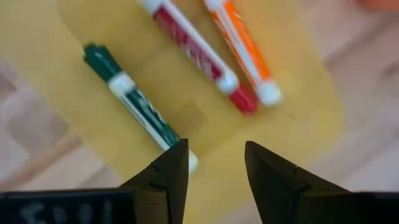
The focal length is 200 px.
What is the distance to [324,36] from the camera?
0.559ft

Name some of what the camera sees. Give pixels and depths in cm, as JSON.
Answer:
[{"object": "red marker", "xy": [202, 59], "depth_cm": 14.8}, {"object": "green marker", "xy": [134, 102], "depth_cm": 15.0}, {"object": "orange marker", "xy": [242, 46], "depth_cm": 14.7}, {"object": "yellow bin", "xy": [299, 136], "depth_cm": 19.5}]

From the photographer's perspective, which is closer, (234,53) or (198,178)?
(234,53)

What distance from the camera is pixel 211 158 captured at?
0.190 meters

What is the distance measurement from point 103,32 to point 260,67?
121mm

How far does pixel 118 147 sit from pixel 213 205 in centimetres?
11.0

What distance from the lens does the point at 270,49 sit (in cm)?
16.8

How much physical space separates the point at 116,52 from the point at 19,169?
0.133 m

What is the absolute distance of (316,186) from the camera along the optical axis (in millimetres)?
61

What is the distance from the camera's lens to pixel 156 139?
0.159 meters

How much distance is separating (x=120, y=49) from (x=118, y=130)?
0.067 metres

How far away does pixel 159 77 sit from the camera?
0.164 m

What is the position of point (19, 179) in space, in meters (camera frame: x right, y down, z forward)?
(-0.158, 0.057, 0.174)

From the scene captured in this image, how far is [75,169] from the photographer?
17.7 centimetres

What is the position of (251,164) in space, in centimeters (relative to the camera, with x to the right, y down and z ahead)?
(2.4, 2.4, 9.5)

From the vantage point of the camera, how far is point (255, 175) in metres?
0.091
